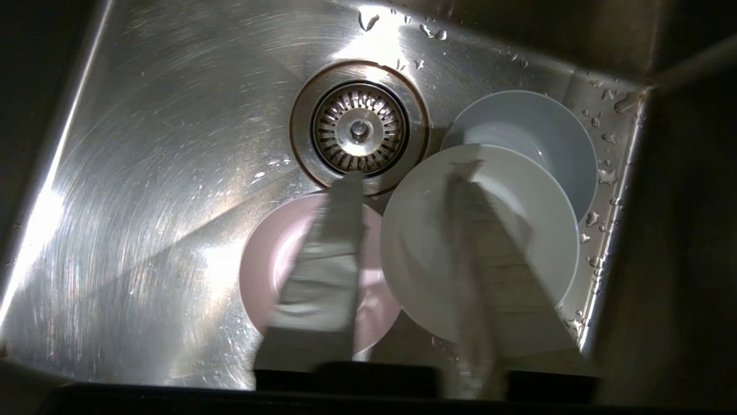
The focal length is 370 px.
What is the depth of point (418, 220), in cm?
22.8
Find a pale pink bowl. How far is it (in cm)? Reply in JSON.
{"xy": [259, 271], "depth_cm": 28.9}
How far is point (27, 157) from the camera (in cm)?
27.3
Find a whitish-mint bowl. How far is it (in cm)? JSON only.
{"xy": [420, 253], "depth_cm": 22.8}
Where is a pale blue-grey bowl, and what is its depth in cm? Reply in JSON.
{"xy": [530, 123], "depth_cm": 29.8}
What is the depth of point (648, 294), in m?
0.259
